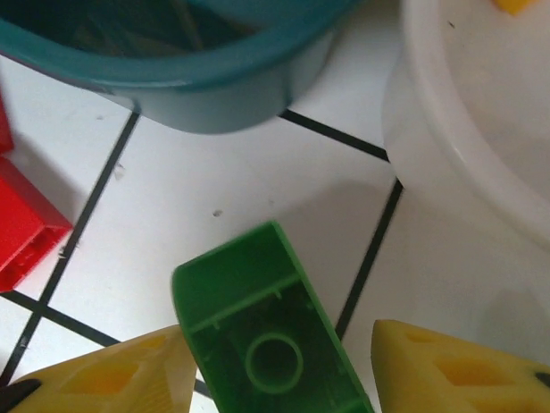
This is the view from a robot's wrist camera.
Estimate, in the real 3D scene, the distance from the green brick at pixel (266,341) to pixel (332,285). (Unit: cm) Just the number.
4.6
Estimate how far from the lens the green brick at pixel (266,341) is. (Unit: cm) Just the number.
8.1
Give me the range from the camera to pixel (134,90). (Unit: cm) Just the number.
6.4
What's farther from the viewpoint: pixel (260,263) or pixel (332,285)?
pixel (332,285)
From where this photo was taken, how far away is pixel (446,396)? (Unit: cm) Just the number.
5.6
